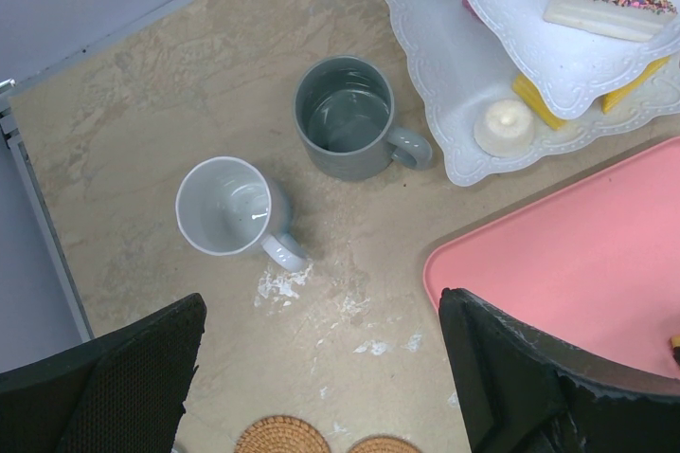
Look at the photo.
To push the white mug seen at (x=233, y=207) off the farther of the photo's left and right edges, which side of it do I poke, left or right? left
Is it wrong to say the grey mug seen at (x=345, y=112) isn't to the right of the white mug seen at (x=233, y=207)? yes
